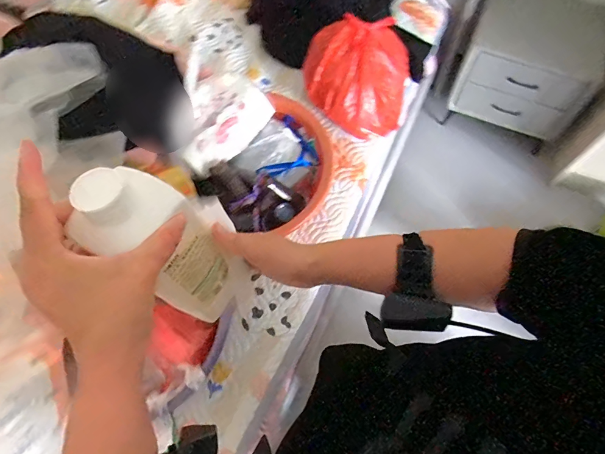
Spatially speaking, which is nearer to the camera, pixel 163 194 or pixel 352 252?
pixel 163 194

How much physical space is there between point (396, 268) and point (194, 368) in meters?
0.525

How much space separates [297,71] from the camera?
1.263 m

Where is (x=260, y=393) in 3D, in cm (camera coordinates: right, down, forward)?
(-9.6, 39.3, 93.8)

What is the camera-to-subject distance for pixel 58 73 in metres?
0.726

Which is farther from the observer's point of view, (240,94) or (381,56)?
(381,56)

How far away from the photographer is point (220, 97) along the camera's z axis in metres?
0.950

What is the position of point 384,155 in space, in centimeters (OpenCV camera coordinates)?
(26.8, -23.4, 125.8)

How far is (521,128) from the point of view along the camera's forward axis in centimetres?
178.3

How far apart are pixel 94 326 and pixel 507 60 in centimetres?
170.1

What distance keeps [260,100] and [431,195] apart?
1283 mm

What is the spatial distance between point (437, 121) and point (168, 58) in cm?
127.8

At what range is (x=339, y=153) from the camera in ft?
3.742

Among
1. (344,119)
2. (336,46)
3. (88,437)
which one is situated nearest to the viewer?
(88,437)

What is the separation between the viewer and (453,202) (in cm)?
191.4

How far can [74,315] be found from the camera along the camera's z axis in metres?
0.292

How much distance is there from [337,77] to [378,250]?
80.5cm

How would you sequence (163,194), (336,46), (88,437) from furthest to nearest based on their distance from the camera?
1. (336,46)
2. (163,194)
3. (88,437)

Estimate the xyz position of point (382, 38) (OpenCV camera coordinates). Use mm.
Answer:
(224, -523, 1075)

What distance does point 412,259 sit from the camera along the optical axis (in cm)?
39.7

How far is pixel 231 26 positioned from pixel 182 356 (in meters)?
1.107

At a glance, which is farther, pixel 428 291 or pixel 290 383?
pixel 290 383

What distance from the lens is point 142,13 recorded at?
4.504 feet
